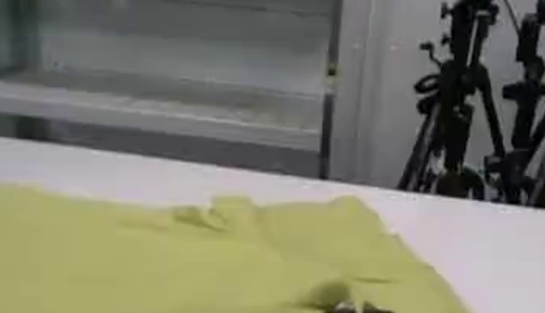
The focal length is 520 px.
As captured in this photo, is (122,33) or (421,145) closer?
(421,145)

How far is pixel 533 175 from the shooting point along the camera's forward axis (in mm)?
1080

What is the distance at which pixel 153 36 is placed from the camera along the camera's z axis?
1.488 meters

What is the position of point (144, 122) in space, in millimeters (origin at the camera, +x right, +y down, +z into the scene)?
(-257, -66, 1113)

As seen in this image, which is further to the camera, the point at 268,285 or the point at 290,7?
the point at 290,7

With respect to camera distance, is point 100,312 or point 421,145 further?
point 421,145

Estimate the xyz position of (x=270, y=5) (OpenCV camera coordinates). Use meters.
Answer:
(0.000, -0.383, 1.382)

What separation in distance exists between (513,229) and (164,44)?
1.204m

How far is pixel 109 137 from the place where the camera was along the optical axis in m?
1.545

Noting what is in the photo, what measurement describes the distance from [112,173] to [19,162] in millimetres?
101

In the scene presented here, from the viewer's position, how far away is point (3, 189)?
0.499 meters

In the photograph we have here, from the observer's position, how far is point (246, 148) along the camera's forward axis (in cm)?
141.3

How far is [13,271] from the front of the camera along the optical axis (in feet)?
1.191

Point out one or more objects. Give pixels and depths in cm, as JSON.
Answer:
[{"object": "T-shirt", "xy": [77, 304], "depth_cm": 32.4}]

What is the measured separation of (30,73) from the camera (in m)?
1.467

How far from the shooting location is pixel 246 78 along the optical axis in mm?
1446

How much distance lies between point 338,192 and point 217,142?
915 mm

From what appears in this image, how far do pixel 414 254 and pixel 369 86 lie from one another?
1.139 meters
